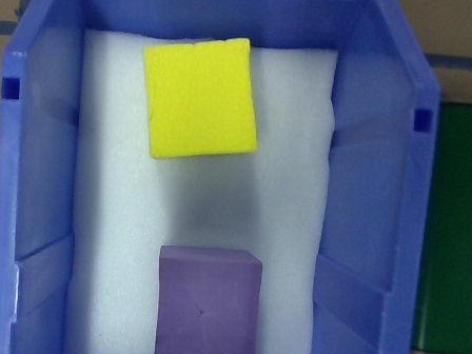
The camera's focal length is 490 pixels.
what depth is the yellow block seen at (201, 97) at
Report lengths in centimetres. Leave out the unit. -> 27
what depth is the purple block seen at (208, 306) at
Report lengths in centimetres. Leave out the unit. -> 27
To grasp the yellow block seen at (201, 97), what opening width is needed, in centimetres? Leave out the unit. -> 6
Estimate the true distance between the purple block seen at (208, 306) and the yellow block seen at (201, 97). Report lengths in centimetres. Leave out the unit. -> 12
